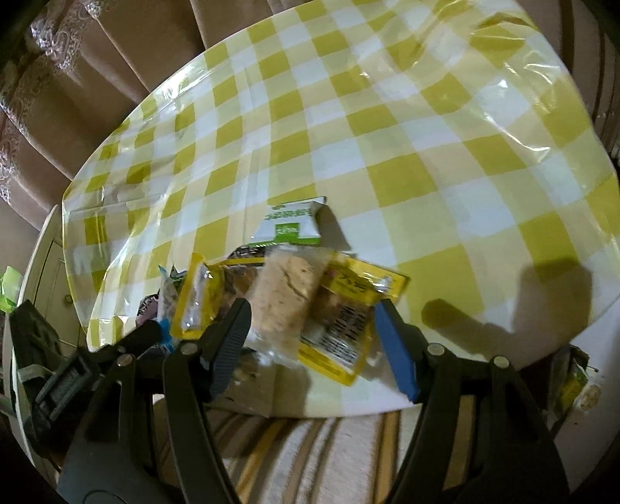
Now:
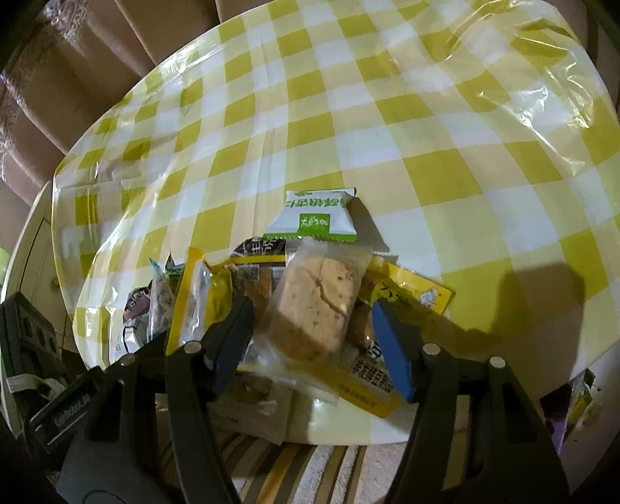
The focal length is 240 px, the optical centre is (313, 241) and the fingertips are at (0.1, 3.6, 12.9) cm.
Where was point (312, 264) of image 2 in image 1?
[282, 261]
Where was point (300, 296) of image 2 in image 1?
[270, 282]
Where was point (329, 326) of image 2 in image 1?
[291, 305]
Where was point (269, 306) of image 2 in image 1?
[250, 290]
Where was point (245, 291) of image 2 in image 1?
[234, 282]
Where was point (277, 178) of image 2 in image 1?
[262, 193]
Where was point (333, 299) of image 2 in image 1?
[297, 285]
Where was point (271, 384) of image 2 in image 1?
[258, 362]
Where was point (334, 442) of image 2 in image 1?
[313, 414]
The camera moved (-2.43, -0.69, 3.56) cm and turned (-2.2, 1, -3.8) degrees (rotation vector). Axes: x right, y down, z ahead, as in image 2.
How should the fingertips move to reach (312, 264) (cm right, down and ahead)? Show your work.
Same point in image 1: (282, 261)
Lens distortion: small
With the camera's turn undone = (282, 261) rotated by (2.2, -1, 3.8) degrees = (277, 250)
Parallax in x = 277 - 312 = -35 px
Pixels from centre = 277 - 313 = -36 px
Depth = (focal length * move right - pixels from centre * move ahead) / parallax = (240 * (-2.43) - (-36) * 3.56) / (-35) = (-583.2 - (-128.16)) / (-35) = -455.04 / (-35) = 13.0 cm
Right of the camera = (x - centre x) * depth / focal length = (312 - 313) * 13.0 / 240 = -0.1 cm
Down from the camera = (y - centre y) * depth / focal length = (264 - 241) * 13.0 / 240 = 1.2 cm
Offset = (right, down, depth) - fingertips = (-0.1, 1.2, 13.0) - (0.1, 3.6, 12.9) = (-0.2, -2.4, 0.1) cm
Between the fingers? no
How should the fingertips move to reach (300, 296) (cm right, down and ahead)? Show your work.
Same point in image 1: (270, 282)
Lens distortion: small
With the camera's turn undone = (270, 282) rotated by (2.2, -1, 3.8) degrees = (264, 270)
Parallax in x = 264 - 300 = -36 px
Pixels from centre = 264 - 313 = -49 px
Depth = (focal length * move right - pixels from centre * move ahead) / parallax = (240 * (-2.43) - (-49) * 3.56) / (-36) = (-583.2 - (-174.44)) / (-36) = -408.76 / (-36) = 11.4 cm
Right of the camera = (x - centre x) * depth / focal length = (300 - 313) * 11.4 / 240 = -0.6 cm
Down from the camera = (y - centre y) * depth / focal length = (296 - 241) * 11.4 / 240 = 2.6 cm
Offset = (right, down, depth) - fingertips = (-0.6, 2.6, 11.4) - (0.1, 3.6, 12.9) = (-0.7, -1.0, -1.5) cm
Between the fingers? maybe
